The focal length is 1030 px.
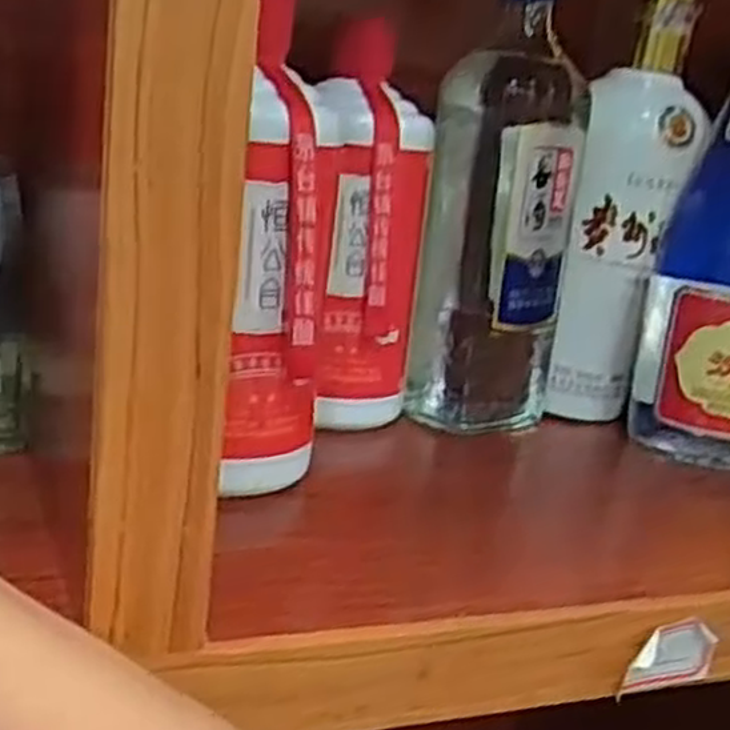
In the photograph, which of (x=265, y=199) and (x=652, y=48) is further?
(x=652, y=48)

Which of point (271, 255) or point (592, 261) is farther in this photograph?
point (592, 261)

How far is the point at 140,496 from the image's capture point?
25.8cm

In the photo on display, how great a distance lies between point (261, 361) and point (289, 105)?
9.0 cm

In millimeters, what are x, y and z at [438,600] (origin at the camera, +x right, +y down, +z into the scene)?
(38, 121, 527)

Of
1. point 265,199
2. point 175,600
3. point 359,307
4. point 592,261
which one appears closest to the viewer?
point 175,600

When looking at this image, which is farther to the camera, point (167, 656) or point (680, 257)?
point (680, 257)

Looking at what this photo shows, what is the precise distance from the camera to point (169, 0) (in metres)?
0.232

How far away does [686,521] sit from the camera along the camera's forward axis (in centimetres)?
51.0

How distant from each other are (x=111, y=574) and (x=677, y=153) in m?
0.372

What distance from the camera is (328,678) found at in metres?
0.298

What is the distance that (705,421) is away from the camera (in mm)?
497

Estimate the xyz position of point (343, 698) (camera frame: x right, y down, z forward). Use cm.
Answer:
(-0.7, 10.0, 30.4)

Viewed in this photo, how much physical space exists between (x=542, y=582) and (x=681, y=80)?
10.57 inches

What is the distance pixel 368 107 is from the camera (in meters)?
0.465

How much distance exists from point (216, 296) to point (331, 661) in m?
0.115

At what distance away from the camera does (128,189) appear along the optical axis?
239 millimetres

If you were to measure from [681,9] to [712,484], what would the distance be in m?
0.237

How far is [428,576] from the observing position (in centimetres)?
53.1

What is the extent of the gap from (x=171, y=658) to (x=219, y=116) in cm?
14.2

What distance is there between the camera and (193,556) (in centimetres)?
27.0

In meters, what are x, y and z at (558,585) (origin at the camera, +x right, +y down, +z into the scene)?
(0.103, 0.117, 0.544)

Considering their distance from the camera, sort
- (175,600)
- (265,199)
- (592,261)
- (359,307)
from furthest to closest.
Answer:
(592,261)
(359,307)
(265,199)
(175,600)
